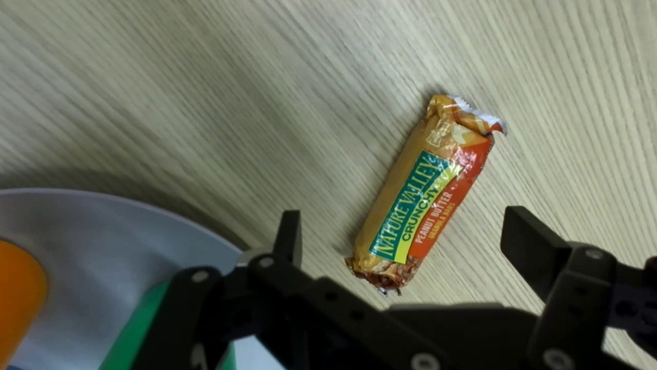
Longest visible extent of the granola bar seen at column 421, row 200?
It measures roughly 11.5 centimeters.
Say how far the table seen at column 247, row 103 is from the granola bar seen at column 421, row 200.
About 10.6 centimeters, straight-line.
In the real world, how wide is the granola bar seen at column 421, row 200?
Approximately 4.4 centimeters.
